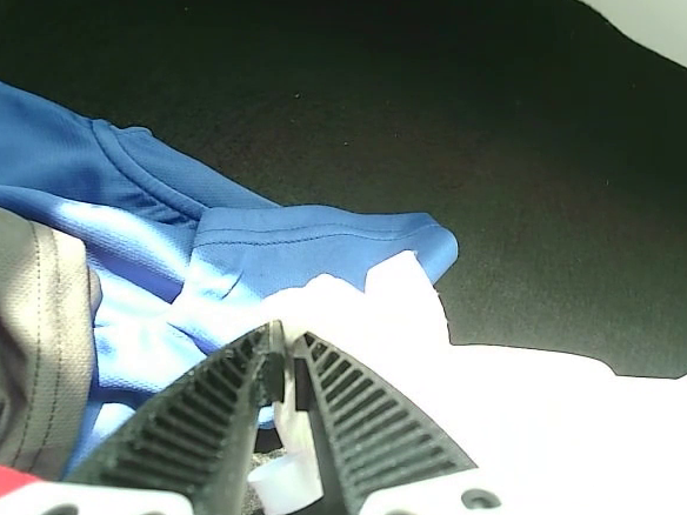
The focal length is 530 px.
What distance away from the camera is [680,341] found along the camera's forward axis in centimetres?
23.5

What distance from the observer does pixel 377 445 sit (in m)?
0.091

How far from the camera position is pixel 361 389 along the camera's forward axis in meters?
0.106

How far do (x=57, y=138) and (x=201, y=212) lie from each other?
67mm

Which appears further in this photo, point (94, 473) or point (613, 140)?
point (613, 140)

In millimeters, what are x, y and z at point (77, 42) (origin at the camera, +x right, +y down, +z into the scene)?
(-132, -106, 262)

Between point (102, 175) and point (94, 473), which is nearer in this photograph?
point (94, 473)

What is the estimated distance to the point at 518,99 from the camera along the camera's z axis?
27.8cm

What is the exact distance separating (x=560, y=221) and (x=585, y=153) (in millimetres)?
43

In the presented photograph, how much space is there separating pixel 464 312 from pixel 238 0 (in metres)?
0.199

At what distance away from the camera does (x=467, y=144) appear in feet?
0.868

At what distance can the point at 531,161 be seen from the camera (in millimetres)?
265

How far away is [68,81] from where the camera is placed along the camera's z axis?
253 millimetres

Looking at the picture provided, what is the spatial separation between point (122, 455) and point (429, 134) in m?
0.216

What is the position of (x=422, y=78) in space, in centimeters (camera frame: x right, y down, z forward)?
(4.1, -9.3, 27.7)

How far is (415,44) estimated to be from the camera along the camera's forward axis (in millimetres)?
285

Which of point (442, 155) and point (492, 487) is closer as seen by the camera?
point (492, 487)
